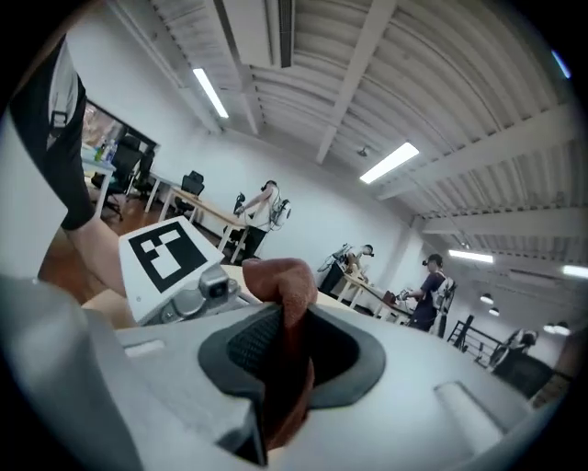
How far into the scene is the point at (393, 297), counting from the camera?
[1] 1.56 m
[2] 0.56 m
[3] 0.34 m
[4] 0.94 m
Answer: 1
Please determine how far apart the point at (243, 131) and the point at (322, 224) are.
[1] 0.79 m
[2] 3.26 m
[3] 0.39 m
[4] 1.60 m
Answer: 2
The point at (338, 189): less than 7 m from camera?
[1] Yes
[2] No
Answer: 1
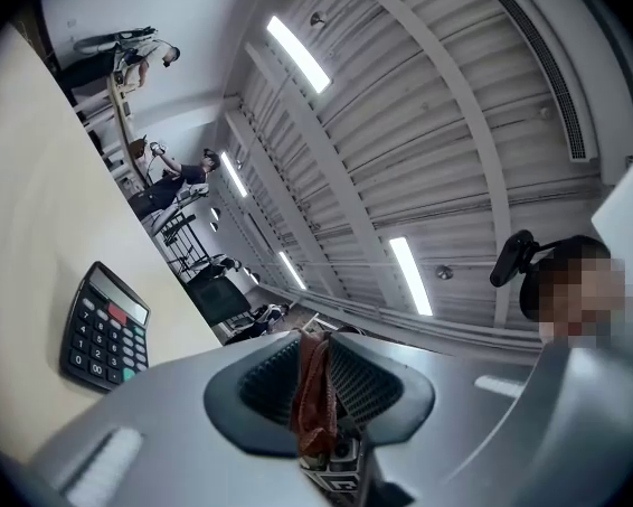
How far into the scene is the point at (380, 162), counting from the camera?
[1] 3.38 m
[2] 1.08 m
[3] 0.61 m
[4] 1.91 m
Answer: 4
Please determine how far apart the point at (380, 162) and the point at (280, 155) are.
[1] 16.58 m
[2] 4.15 m
[3] 8.29 m
[4] 2.07 m
Answer: 4
The point at (261, 106): less than 1.5 m from camera?
[1] Yes
[2] No
Answer: 2
